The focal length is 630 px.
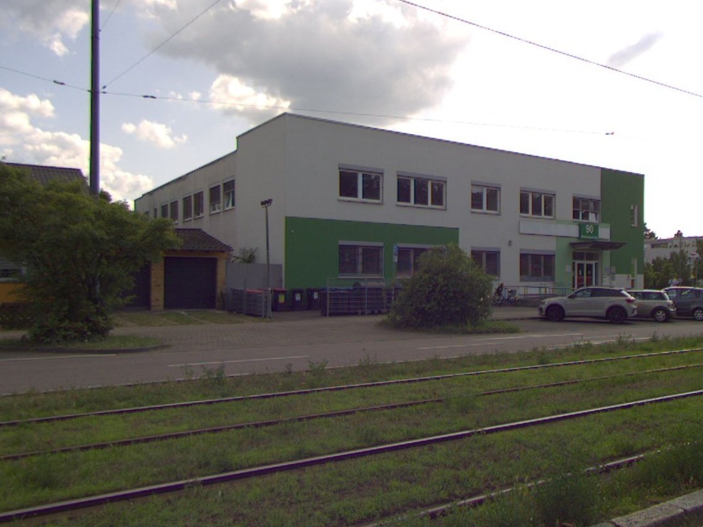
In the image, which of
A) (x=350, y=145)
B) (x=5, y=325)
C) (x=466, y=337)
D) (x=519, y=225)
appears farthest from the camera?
(x=519, y=225)

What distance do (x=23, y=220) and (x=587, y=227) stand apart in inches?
1392

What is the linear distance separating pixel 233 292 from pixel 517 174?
2023 cm

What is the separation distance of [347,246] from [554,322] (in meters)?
12.7

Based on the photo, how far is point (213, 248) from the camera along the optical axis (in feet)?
95.3

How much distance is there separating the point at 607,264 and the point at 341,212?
72.6ft

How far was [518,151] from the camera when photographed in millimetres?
39101

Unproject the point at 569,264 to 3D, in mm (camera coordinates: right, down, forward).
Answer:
(16780, 27, 47127)

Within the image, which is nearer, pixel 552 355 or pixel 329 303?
pixel 552 355

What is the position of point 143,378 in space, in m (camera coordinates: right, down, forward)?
(-2.88, 1.54, 8.95)

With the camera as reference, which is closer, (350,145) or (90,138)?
(90,138)

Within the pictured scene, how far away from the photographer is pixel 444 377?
9399 millimetres

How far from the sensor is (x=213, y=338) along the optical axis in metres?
17.2

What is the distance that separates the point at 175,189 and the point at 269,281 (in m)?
18.7

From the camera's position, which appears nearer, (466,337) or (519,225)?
(466,337)

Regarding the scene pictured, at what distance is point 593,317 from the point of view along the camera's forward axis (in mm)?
26191

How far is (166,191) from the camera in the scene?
4824 centimetres

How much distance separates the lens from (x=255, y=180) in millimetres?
33558

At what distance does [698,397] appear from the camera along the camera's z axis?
7.61 metres

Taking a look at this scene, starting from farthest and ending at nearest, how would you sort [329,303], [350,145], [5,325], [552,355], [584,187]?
[584,187] > [350,145] > [329,303] > [5,325] > [552,355]

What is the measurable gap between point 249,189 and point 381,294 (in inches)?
522

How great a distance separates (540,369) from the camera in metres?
10.2

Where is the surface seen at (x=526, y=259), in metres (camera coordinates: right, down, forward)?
(11.28, -0.23, 39.61)
